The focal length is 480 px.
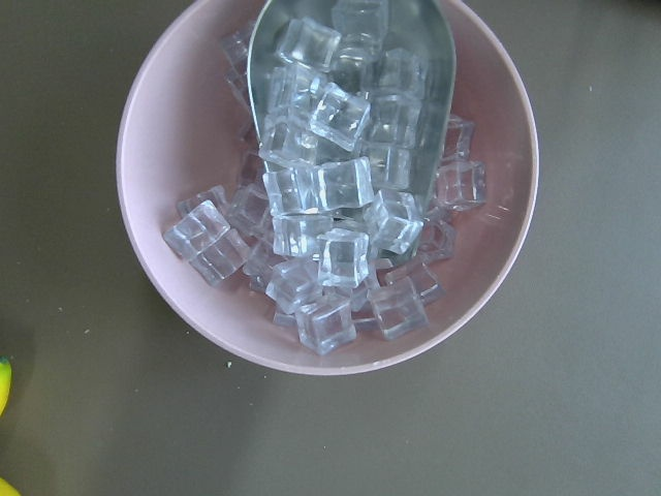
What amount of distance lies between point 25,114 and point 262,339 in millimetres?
236

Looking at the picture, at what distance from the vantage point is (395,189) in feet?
0.766

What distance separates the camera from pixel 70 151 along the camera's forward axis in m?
0.324

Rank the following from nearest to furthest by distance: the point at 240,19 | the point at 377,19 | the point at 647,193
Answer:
the point at 377,19 → the point at 240,19 → the point at 647,193

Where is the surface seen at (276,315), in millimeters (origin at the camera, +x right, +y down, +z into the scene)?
(-31, 39, 269)

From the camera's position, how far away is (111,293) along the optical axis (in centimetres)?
32.2

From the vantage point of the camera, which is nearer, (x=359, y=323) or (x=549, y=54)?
(x=359, y=323)

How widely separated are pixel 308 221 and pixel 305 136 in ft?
0.134

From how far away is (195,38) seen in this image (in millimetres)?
242

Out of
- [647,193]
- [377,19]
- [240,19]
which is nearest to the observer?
[377,19]

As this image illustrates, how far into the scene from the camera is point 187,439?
12.56 inches

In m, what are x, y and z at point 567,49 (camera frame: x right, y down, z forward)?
(0.158, -0.132, 0.319)

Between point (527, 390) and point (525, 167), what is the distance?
16.1 centimetres

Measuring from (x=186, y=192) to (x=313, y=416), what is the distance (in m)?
0.167

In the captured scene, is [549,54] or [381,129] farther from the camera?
[549,54]

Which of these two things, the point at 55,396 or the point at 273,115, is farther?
the point at 55,396

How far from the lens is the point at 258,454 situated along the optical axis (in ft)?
1.044

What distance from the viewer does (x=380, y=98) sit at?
23.1 cm

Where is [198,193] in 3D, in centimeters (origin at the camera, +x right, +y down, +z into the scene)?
(-7.4, -3.0, 26.7)

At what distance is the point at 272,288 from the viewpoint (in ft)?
0.819

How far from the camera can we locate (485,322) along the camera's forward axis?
1.043 ft

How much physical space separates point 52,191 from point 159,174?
121 millimetres

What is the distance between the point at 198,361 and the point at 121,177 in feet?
0.476
